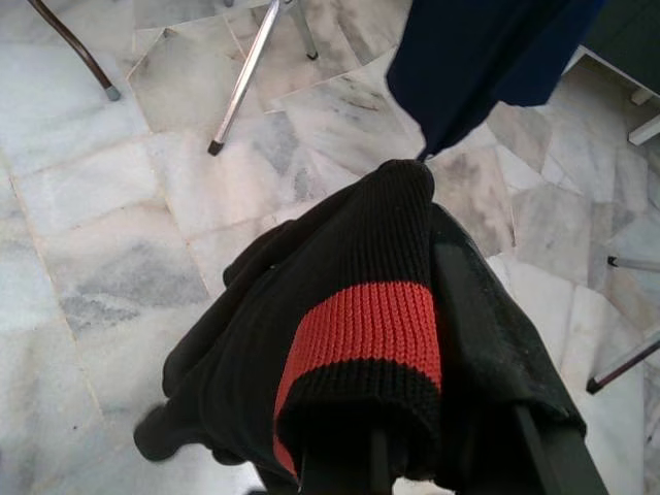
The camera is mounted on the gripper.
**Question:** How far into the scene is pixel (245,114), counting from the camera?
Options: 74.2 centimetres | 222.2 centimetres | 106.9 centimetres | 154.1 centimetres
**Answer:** 106.9 centimetres

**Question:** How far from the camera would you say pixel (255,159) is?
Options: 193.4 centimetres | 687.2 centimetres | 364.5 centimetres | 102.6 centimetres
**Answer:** 102.6 centimetres

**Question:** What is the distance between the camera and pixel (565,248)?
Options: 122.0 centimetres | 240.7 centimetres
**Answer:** 122.0 centimetres

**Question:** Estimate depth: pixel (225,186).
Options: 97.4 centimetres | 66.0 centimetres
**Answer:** 97.4 centimetres

